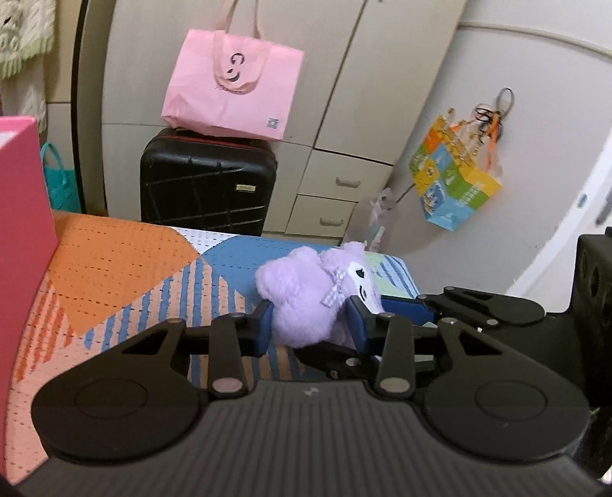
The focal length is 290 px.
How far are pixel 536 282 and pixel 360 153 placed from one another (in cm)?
70.4

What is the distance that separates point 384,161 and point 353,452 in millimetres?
1050

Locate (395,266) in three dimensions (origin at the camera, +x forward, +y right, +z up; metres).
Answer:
(0.300, 0.094, -0.034)

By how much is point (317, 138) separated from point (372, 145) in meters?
0.209

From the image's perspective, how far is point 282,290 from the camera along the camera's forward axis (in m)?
0.136

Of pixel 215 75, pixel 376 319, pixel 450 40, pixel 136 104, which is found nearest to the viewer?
pixel 376 319

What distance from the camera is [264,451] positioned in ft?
0.134

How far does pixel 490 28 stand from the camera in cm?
58.1

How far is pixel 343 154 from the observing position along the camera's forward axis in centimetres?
95.1

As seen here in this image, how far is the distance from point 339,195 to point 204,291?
0.911 metres

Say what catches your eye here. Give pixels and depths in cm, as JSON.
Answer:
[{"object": "colourful bag", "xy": [451, 176], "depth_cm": 61.8}, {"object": "patterned bedspread", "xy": [126, 275], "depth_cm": 17.9}, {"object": "pink paper bag", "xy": [233, 84], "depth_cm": 60.4}, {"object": "black suitcase", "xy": [209, 180], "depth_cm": 64.0}, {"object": "purple plush toy", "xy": [306, 302], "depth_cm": 13.5}]

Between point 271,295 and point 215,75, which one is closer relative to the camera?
point 271,295

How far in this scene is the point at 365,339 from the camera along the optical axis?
0.101 m

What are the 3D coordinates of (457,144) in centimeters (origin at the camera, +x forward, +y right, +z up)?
(61.6, 37.0, 22.6)

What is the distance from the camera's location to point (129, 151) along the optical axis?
0.735 metres

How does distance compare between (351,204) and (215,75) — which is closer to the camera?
(215,75)

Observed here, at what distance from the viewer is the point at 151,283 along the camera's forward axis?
0.183 meters

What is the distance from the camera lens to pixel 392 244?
3.348ft
